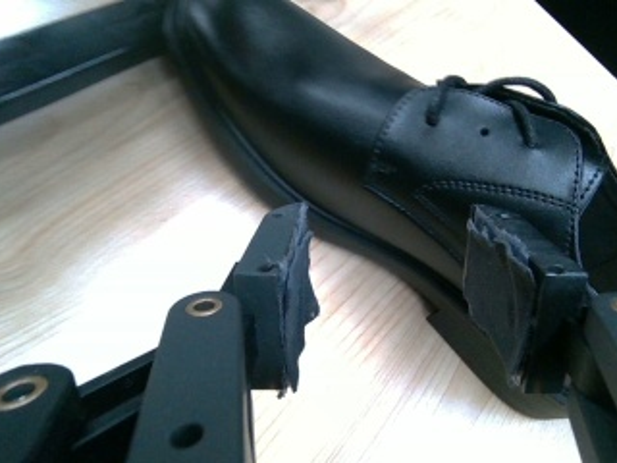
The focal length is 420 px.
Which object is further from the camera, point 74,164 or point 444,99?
point 74,164

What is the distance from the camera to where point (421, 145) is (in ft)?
0.523

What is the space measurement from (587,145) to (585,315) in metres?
0.101

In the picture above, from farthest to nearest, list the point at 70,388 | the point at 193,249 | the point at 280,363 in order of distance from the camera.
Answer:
the point at 193,249
the point at 280,363
the point at 70,388

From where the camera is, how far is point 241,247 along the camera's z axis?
0.196 metres

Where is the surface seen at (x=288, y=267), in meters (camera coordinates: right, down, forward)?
(-0.004, 0.007, 0.083)

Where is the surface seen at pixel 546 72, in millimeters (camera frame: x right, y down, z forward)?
(209, -140, 348)

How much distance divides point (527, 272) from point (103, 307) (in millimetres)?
154

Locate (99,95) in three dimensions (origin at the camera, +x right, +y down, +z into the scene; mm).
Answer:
(-98, -65, 207)

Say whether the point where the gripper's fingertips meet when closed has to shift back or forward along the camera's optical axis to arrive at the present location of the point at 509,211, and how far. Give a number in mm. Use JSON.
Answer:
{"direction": "forward", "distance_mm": 32}

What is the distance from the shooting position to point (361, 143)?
0.169 meters

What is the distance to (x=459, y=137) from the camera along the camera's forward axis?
6.14 inches

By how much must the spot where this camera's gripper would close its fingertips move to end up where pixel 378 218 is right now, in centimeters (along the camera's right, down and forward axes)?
(1.1, -0.7, 7.1)

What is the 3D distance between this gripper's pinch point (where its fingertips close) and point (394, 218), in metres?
0.068

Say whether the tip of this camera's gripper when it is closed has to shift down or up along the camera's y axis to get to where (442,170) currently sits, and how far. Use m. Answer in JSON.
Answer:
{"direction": "up", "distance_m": 0.025}

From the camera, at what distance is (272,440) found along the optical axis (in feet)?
0.544

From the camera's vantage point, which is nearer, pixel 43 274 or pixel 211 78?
pixel 43 274

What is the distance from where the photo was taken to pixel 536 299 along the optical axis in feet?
0.241

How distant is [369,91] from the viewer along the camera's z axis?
0.568ft

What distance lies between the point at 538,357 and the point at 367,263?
0.136m

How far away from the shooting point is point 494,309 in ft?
0.301

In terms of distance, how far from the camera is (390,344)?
0.198 m

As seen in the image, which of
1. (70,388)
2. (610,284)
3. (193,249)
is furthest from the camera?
(193,249)

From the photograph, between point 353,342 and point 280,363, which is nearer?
point 280,363

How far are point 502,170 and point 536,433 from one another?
5.64 inches

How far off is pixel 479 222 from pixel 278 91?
0.369 feet

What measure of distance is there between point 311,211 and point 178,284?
67 millimetres
